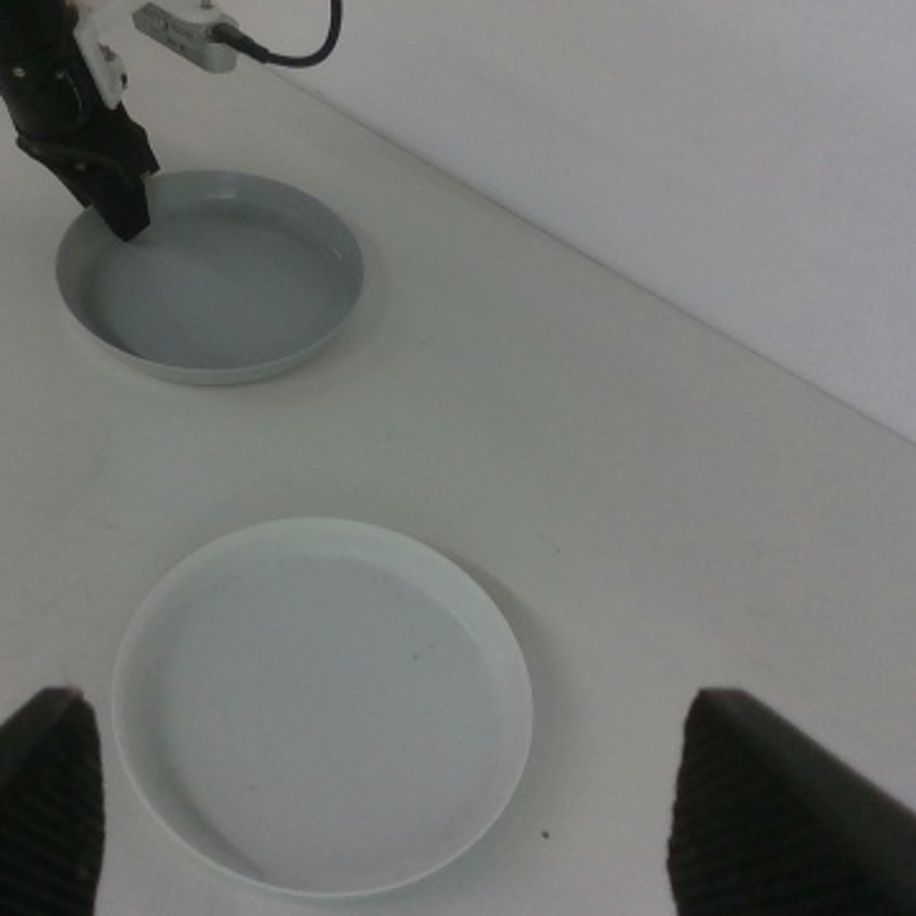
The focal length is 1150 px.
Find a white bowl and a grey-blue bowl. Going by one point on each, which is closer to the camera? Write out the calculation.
White bowl: pixel (324, 700), depth ≈ 52.9 cm
Grey-blue bowl: pixel (215, 276), depth ≈ 70.8 cm
Depths: 52.9 < 70.8
Closer: white bowl
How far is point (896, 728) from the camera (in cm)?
54.2
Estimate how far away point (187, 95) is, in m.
0.83
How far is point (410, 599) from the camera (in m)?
0.57
